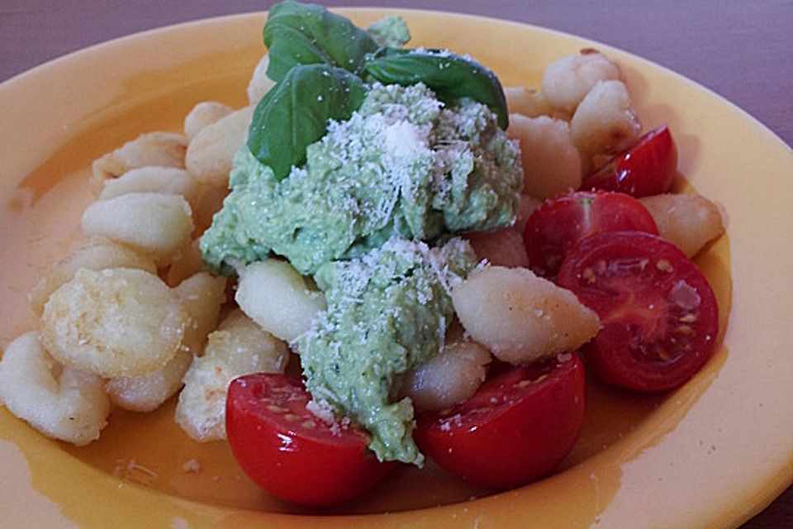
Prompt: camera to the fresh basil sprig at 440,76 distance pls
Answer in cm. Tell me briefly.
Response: About 30.6 centimeters from the camera.

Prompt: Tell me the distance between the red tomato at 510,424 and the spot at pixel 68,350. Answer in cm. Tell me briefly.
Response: Best guess: 9.7 centimeters.

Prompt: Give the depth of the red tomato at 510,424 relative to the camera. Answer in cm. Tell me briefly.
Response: Depth: 26.0 centimeters.

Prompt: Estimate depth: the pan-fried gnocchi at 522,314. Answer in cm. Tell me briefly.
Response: Roughly 27.1 centimeters.

